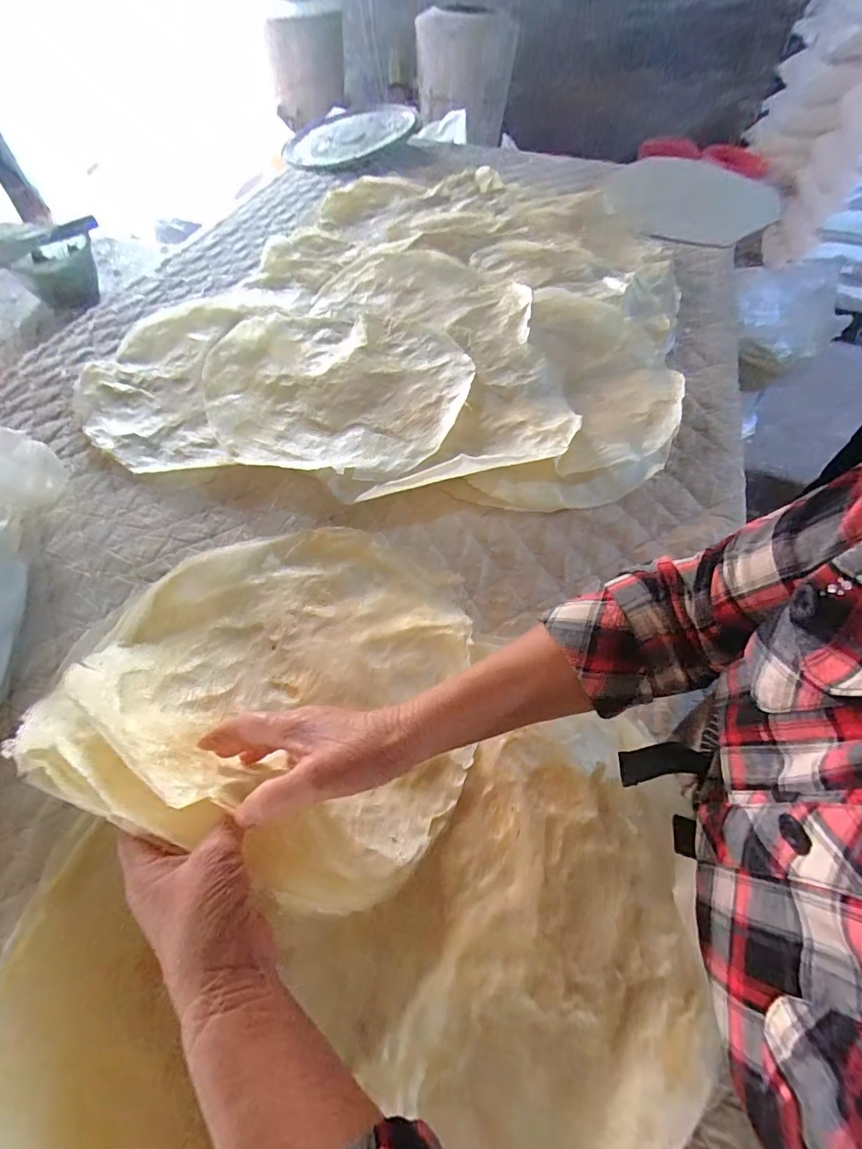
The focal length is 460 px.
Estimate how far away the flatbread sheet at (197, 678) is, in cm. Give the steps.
Opposite edges: (71, 663), (436, 839)
Real span ≈ 37.0 cm
Span in pixels = √((436 − 71)² + (839 − 663)²) = 405 px
Depth = focal length × real span ÷ span in pixels = 460 × 37.0 ÷ 405 = 42.0 cm
